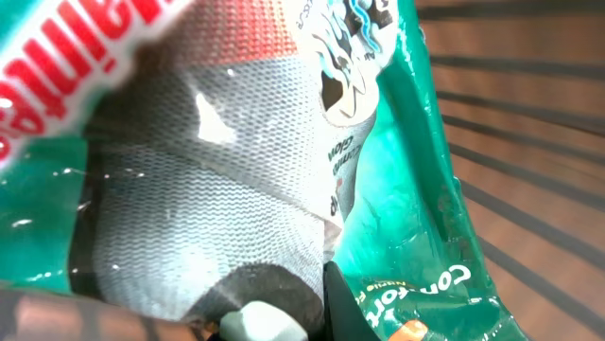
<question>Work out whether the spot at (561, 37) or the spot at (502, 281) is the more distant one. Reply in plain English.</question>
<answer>The spot at (502, 281) is further away.</answer>
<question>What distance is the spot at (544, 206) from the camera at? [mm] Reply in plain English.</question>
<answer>Close to 205 millimeters.</answer>
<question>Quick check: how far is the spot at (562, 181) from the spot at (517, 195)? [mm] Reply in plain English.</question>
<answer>It comes to 29 millimeters.</answer>
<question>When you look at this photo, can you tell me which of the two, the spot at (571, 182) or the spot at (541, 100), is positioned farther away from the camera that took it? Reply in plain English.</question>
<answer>My answer is the spot at (571, 182).</answer>
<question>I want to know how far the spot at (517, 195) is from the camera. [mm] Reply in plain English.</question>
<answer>Close to 218 millimeters.</answer>
